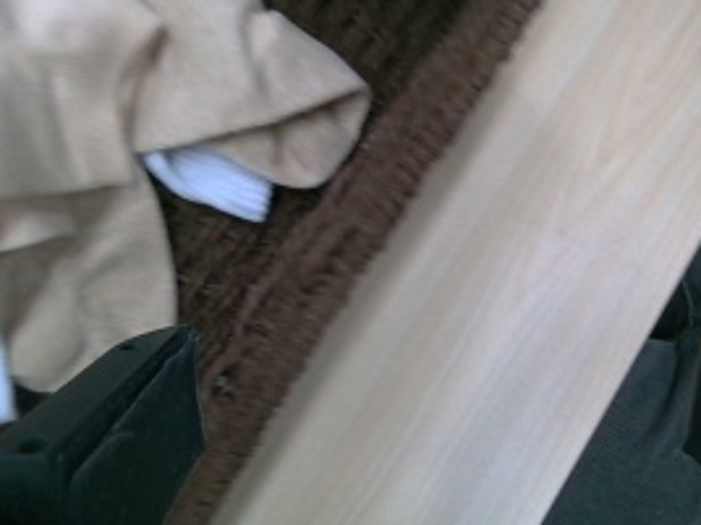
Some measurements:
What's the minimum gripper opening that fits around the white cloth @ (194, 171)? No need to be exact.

2 cm

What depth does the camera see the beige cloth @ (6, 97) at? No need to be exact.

17 cm

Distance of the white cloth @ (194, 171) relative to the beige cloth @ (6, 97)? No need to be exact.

6 cm

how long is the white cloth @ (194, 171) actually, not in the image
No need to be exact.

5 cm

